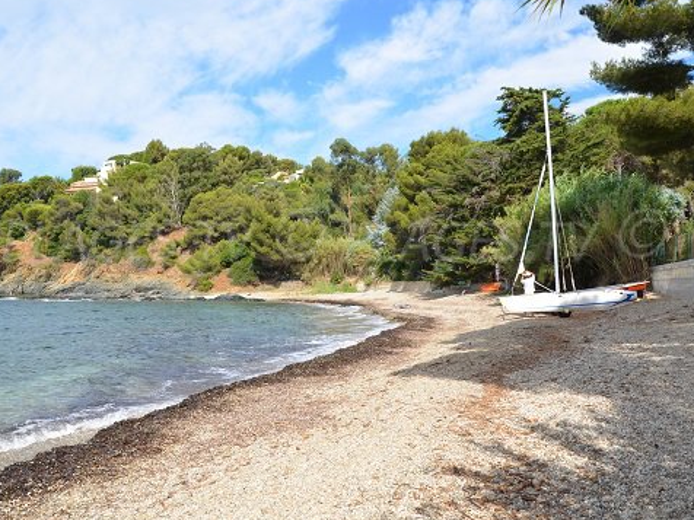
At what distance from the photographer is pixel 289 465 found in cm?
534

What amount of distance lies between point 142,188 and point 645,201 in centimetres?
6819

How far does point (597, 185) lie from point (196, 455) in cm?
1747

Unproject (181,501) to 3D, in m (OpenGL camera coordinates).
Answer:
(-1.36, -1.99, -4.68)

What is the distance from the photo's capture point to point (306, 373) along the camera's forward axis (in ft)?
37.3

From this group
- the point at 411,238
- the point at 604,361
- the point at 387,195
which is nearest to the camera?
the point at 604,361

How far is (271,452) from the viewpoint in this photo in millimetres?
5903

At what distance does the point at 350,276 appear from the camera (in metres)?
53.0

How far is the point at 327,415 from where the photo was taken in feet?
24.1

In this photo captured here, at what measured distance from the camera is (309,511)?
408cm

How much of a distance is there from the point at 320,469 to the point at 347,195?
64133 millimetres

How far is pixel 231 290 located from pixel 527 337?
155 ft

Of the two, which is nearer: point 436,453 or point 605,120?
point 436,453

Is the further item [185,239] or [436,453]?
[185,239]

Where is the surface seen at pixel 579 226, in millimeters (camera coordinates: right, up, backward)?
(8001, 1151, -19860)

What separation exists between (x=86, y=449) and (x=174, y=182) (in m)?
71.4

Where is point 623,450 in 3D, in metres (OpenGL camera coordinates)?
(2.20, -1.52, -4.58)

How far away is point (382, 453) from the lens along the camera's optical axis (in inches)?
207

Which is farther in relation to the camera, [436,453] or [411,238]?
[411,238]

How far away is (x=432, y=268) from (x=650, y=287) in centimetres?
2075

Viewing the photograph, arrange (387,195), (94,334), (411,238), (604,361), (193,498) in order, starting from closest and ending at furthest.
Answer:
(193,498) → (604,361) → (94,334) → (411,238) → (387,195)

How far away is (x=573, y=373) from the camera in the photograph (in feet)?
26.3

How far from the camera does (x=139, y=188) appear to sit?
7598 cm
